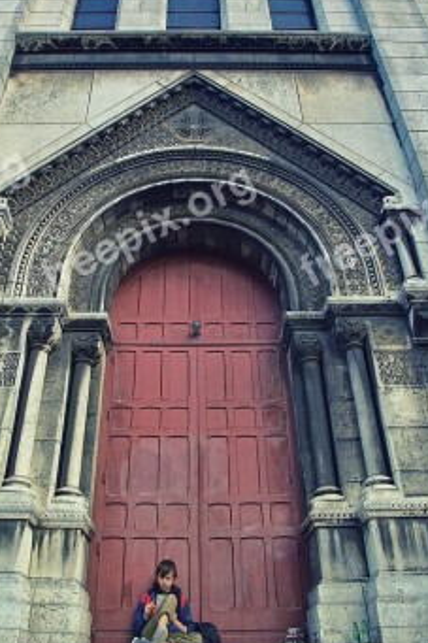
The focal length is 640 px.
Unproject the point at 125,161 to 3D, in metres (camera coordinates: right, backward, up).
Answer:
(-1.29, -9.16, 2.33)

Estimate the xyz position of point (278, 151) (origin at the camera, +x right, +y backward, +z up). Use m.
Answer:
(0.94, -9.36, 2.51)

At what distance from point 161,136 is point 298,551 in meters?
6.07

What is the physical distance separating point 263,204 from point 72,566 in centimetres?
532

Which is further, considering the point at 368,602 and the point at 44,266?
the point at 44,266

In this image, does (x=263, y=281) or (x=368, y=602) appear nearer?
(x=368, y=602)

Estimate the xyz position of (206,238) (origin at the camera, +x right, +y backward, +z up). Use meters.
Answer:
(-0.12, -9.47, 1.24)

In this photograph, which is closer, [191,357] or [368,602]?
[368,602]

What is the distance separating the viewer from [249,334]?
29.2 feet

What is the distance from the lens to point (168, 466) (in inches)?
310

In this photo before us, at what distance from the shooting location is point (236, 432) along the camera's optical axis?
8.10 metres

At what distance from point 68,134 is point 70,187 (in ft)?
3.17

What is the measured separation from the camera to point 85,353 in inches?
310

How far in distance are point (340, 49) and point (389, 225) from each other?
3.98 metres

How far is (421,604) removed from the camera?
6.06 meters

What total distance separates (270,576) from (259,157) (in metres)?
5.56

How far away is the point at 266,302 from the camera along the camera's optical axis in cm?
917

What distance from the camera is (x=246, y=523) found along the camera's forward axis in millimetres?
7572

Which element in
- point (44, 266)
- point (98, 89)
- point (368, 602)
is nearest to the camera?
point (368, 602)

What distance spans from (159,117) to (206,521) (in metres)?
5.94

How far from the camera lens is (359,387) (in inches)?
295

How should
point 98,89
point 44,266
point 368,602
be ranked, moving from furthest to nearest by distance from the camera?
1. point 98,89
2. point 44,266
3. point 368,602

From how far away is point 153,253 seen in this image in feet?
31.2
